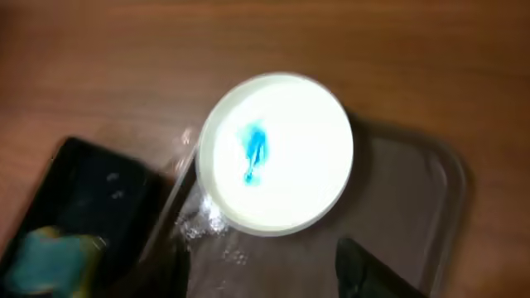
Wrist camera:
what's the forward distance to the round white plate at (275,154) from the fingertips along the tool axis
[centimetres]
22.9 centimetres.
So is the round white plate left of the fingers, or right of them?
Right.
